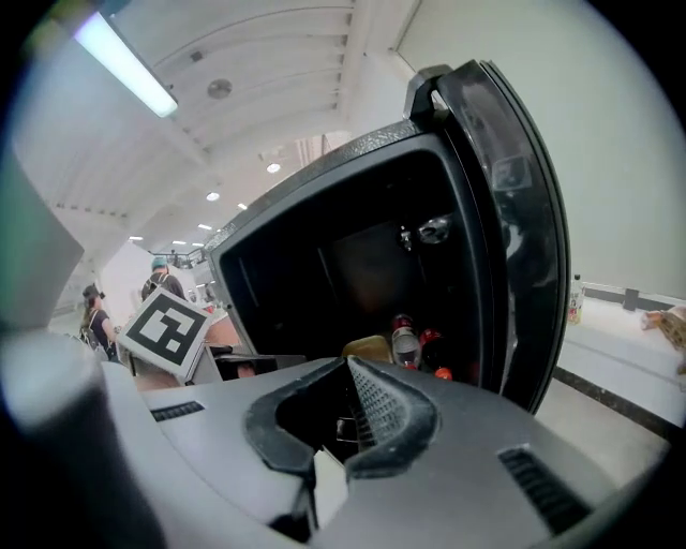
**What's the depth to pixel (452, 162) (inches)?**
Looks like 4.2 in.

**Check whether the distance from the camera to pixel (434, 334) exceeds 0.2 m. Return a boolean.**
True

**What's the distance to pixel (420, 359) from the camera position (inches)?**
I'd say 13.9 in.

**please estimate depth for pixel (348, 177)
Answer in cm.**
Looks like 14.9 cm.

